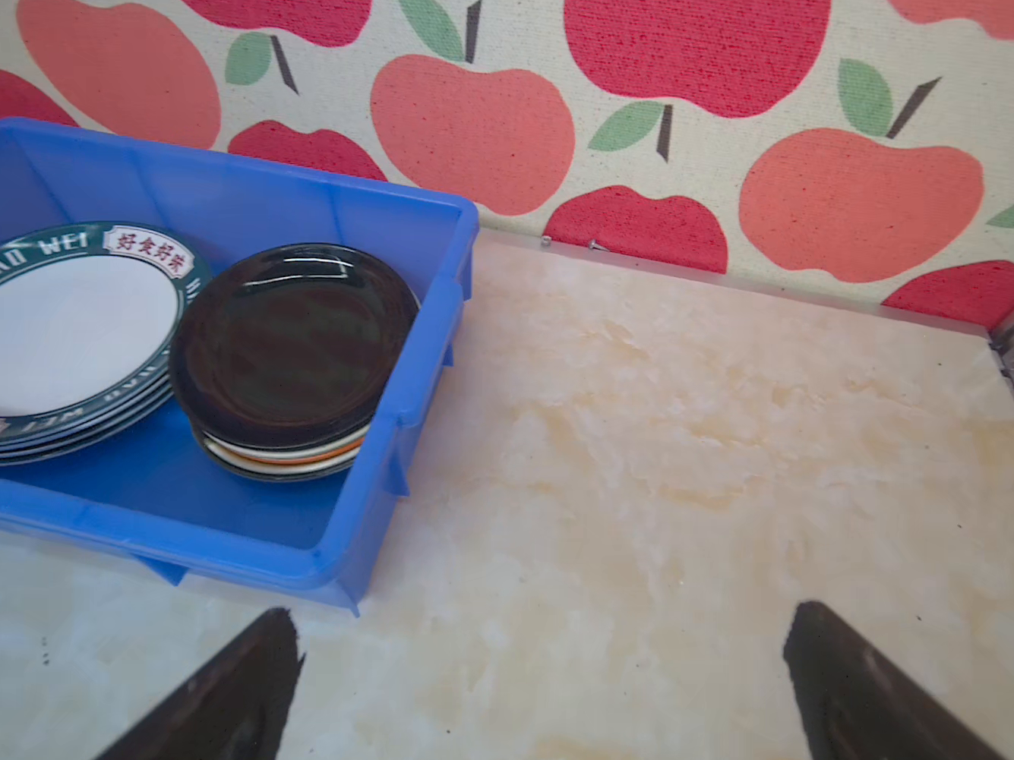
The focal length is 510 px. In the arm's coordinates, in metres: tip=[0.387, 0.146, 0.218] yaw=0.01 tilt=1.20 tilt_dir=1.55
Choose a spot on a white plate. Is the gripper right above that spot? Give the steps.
White plate: at (50, 333)
Going straight down, the gripper lands at: (506, 755)
Offset right in the image ≈ -0.314 m
Offset up in the image ≈ 0.210 m
Image right, in the arm's axes = (cos(yaw), sin(yaw)) = (cos(0.01), sin(0.01)) = (1.000, 0.010)
Image up, in the arm's axes = (-sin(yaw), cos(yaw)) = (-0.010, 1.000)
Move = offset right × image right + offset up × image up = -0.314 × (1.000, 0.010) + 0.210 × (-0.010, 1.000) = (-0.316, 0.207) m
New position = tip + move = (0.387, 0.146) + (-0.316, 0.207) = (0.071, 0.353) m
Length of the move = √((-0.316)² + 0.207²) = 0.378 m
Lined up (within 0.02 m)? 0.378 ≥ 0.02, so no
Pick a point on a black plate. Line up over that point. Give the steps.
Black plate: at (285, 341)
Going straight down, the gripper lands at: (506, 755)
Offset right in the image ≈ -0.154 m
Offset up in the image ≈ 0.203 m
Image right, in the arm's axes = (cos(yaw), sin(yaw)) = (cos(0.01), sin(0.01)) = (1.000, 0.010)
Image up, in the arm's axes = (-sin(yaw), cos(yaw)) = (-0.010, 1.000)
Move = offset right × image right + offset up × image up = -0.154 × (1.000, 0.010) + 0.203 × (-0.010, 1.000) = (-0.156, 0.201) m
New position = tip + move = (0.387, 0.146) + (-0.156, 0.201) = (0.231, 0.347) m
Length of the move = √((-0.156)² + 0.201²) = 0.254 m
Already lined up (within 0.02 m)? 0.254 ≥ 0.02, so no
